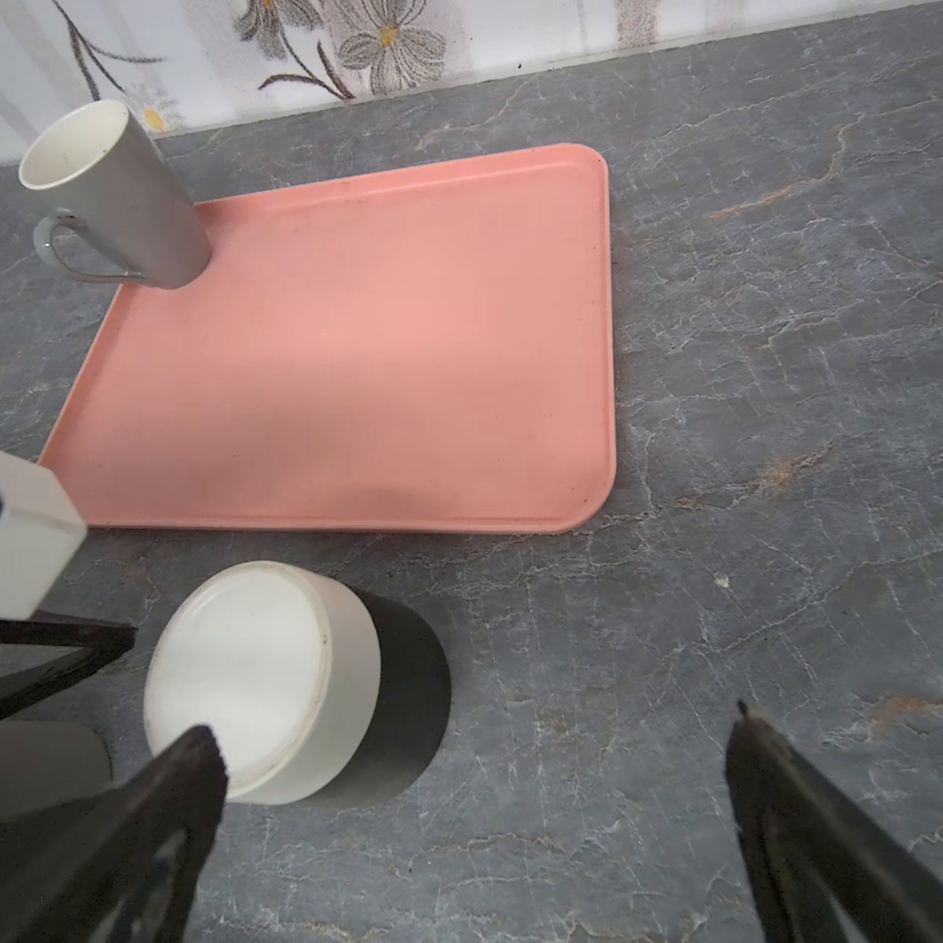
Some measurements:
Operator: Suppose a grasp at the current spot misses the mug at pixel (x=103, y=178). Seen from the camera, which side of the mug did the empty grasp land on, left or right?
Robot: Right.
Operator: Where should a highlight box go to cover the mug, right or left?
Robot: Left.
